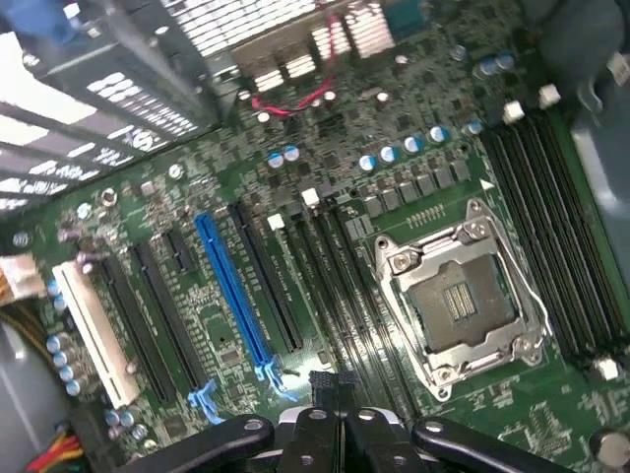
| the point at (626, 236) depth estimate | 21.0 cm |
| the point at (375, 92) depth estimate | 21.3 cm |
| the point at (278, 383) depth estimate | 21.7 cm |
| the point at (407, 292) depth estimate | 22.0 cm |
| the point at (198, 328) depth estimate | 22.7 cm |
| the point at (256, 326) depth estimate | 22.1 cm |
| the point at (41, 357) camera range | 22.5 cm |
